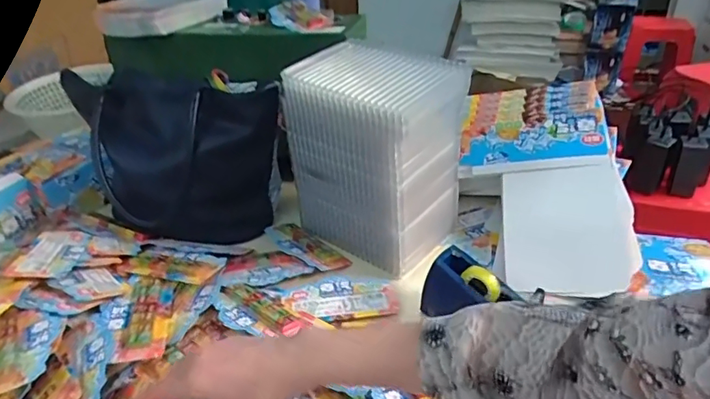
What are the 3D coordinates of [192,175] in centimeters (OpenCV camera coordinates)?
(-22.2, -3.3, 68.7)

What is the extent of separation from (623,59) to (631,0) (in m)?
0.20

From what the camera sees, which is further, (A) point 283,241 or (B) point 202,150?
(A) point 283,241

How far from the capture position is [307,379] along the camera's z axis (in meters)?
0.40

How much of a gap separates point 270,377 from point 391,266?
330 mm

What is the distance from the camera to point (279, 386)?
396mm

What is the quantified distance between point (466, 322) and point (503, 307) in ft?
0.09

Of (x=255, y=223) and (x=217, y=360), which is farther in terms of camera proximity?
(x=255, y=223)

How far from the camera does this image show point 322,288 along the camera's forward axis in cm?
67.0

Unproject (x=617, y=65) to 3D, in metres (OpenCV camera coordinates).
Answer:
(0.979, -0.498, 1.879)

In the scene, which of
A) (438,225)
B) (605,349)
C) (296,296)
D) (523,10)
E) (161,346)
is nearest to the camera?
(605,349)

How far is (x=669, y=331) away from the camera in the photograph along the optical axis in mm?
279

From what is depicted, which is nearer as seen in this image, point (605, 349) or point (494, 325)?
point (605, 349)

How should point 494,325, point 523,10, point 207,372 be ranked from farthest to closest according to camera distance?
point 523,10 → point 207,372 → point 494,325

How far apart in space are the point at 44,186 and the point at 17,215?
62 millimetres

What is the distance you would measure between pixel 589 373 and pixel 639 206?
0.92 meters

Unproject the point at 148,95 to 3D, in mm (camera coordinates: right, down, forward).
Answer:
(-302, -152, 737)

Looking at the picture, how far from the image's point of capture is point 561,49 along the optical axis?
6.871 feet

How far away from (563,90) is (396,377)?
681 mm

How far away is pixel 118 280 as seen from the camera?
659 millimetres

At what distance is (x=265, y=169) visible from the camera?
73.6cm

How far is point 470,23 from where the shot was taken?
213.5 cm

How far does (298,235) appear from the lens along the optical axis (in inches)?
30.19
